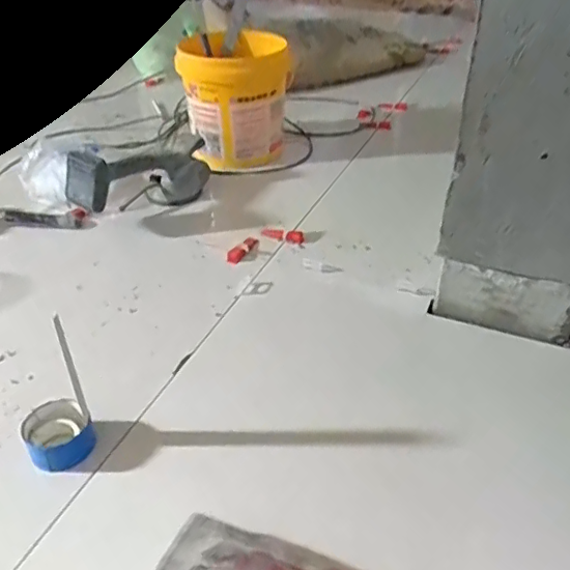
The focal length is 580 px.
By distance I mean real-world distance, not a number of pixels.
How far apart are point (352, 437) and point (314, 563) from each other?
16.1 cm

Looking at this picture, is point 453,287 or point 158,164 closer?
point 453,287

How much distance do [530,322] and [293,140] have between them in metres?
0.770

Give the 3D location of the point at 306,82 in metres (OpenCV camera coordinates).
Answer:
(0.066, -0.630, 1.806)

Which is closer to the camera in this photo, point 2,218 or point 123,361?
point 123,361

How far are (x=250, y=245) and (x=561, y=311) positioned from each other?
1.700 ft

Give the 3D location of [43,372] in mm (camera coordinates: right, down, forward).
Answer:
(-336, 122, 806)

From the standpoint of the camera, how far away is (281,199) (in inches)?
52.32

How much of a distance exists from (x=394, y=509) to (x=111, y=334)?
0.483m

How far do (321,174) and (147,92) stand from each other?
81.2 centimetres

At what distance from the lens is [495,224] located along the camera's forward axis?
793 millimetres

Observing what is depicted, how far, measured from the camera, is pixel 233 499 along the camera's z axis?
613 millimetres

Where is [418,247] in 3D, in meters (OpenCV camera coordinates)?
(0.238, -0.068, 1.038)

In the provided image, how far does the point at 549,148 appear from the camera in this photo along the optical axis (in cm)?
70.0

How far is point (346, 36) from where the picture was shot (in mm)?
1876

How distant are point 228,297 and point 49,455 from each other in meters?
0.363

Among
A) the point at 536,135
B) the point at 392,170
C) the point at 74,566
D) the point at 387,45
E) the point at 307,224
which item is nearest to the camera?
the point at 74,566

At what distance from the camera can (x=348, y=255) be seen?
3.344 feet

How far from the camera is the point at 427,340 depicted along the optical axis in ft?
2.650

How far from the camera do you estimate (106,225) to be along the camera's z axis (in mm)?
1104

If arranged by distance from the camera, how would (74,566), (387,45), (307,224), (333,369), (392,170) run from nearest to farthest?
(74,566) → (333,369) → (307,224) → (392,170) → (387,45)

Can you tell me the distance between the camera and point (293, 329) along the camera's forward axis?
33.91 inches

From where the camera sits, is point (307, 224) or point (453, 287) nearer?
point (453, 287)
